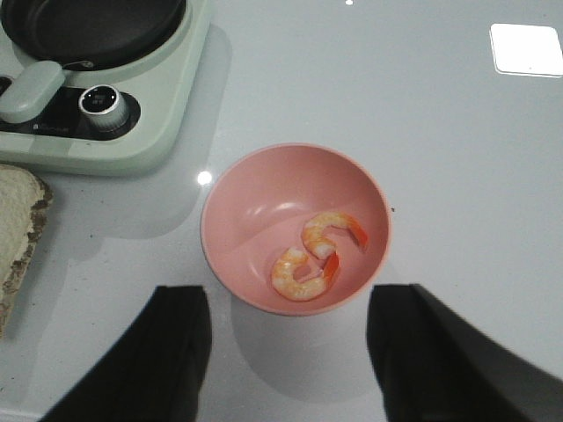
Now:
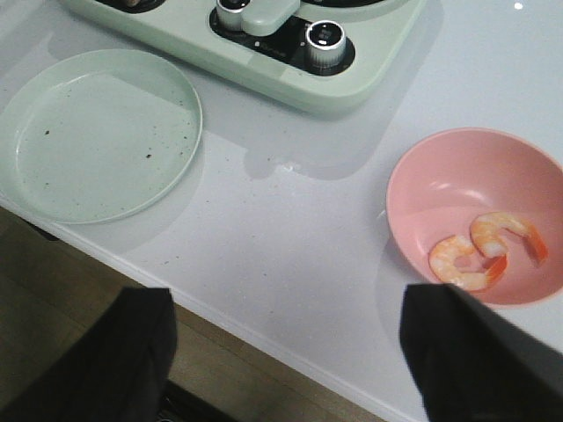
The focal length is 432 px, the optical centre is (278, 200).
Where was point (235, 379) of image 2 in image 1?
out of view
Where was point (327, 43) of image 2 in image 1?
[104, 107]
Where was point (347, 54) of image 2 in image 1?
[131, 111]
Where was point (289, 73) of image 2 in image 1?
[77, 146]
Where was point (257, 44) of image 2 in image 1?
[35, 127]
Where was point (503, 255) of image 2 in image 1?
[333, 252]
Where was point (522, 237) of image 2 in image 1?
[345, 229]
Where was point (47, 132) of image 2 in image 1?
out of view
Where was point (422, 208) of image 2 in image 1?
[253, 234]
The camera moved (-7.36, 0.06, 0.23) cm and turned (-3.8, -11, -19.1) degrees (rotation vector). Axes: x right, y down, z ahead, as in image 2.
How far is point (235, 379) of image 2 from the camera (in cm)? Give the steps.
Match in image 1: out of view, so can't triangulate
Depth by eye ≈ 104.4 cm
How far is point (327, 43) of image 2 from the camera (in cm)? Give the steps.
Match in image 1: (104, 107)
Lens distortion: small
Corrected for the turn = (104, 107) rotated by (3.8, 11, 19.1) degrees = (233, 45)
Parallax in x = 233 - 327 = -94 px
Pixels from centre = 233 - 278 = -45 px
Depth = (focal length × move right - pixels from centre × move ahead) / parallax = (432 × (-7.36) - (-45) × 0.23) / (-94) = (-3179.52 - (-10.35)) / (-94) = -3169.17 / (-94) = 33.7 cm
